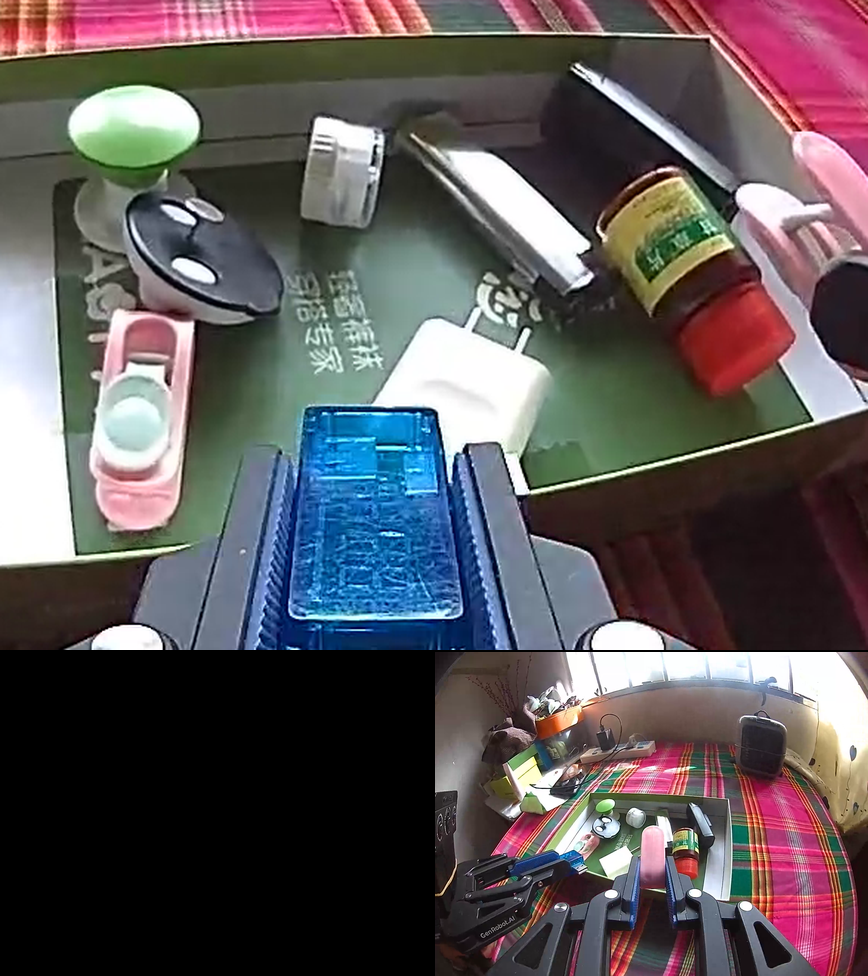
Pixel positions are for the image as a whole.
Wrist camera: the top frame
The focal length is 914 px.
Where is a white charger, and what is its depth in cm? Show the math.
Position in the image: (463, 387)
Opposite edges: (410, 340), (536, 425)
Apparent size = √((536 - 410)² + (425 - 340)²) = 152 px
Actual size ≈ 3.3 cm
Distance from the camera = focal length · actual size / apparent size = 914 · 3.3 / 152 = 19.8 cm
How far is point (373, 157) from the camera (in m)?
0.24
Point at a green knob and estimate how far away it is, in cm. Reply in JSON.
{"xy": [134, 136], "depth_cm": 21.9}
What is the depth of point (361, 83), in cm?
26.5
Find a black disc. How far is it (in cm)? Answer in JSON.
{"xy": [204, 262], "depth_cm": 20.8}
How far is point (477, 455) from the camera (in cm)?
11.6
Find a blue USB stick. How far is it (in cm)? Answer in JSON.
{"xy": [374, 550], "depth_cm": 10.7}
